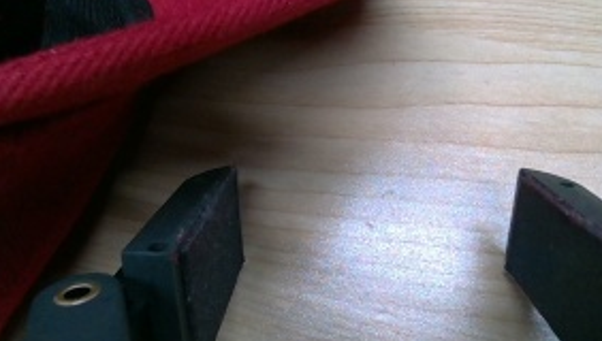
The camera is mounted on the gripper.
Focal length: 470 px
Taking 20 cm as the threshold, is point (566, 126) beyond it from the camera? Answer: no
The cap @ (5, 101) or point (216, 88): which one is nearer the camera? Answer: the cap @ (5, 101)
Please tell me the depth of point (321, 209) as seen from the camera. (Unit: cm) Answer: 12.0 cm
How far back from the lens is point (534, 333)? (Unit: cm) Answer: 10.1 cm
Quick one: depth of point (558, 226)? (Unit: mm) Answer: 75 mm
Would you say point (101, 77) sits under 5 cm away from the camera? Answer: no
